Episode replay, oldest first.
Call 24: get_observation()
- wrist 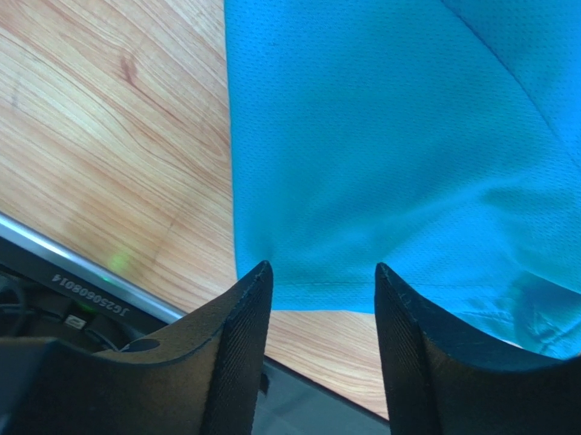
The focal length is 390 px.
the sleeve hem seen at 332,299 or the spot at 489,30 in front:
the spot at 489,30
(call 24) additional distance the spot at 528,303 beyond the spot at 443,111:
1.4 inches
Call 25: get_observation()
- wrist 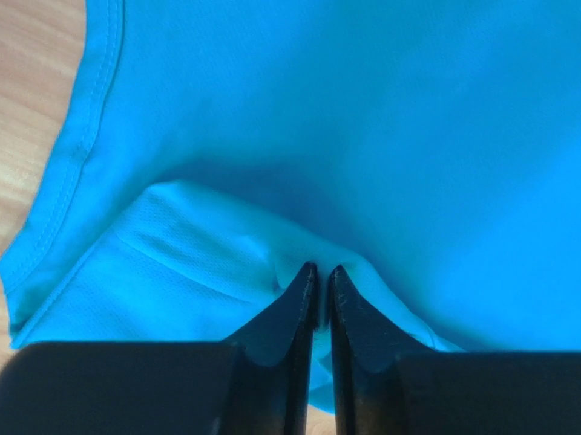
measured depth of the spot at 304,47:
6.0 inches
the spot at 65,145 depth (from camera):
6.7 inches
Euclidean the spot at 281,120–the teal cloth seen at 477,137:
3.4 inches
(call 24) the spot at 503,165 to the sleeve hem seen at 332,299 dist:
3.4 inches
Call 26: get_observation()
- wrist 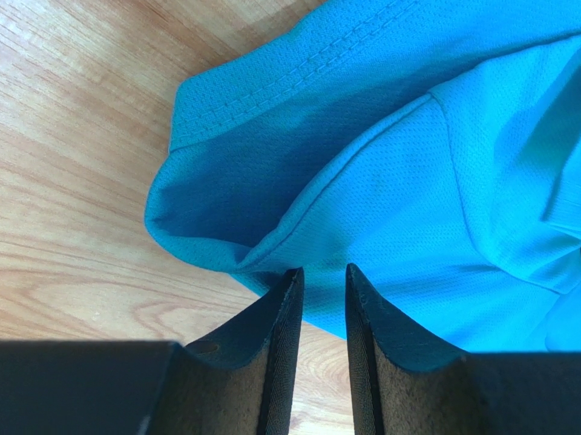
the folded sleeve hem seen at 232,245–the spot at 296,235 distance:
0.8 inches
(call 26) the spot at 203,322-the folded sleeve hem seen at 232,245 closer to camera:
the folded sleeve hem seen at 232,245
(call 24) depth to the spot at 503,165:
4.5 inches
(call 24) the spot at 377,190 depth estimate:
5.3 inches
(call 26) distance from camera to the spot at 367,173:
5.0 inches
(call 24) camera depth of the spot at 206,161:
5.6 inches
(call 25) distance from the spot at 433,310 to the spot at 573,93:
5.0 inches
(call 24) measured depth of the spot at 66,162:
5.9 inches
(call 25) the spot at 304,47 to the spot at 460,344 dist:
7.4 inches
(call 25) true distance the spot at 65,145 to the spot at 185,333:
4.1 inches
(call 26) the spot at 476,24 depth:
4.6 inches
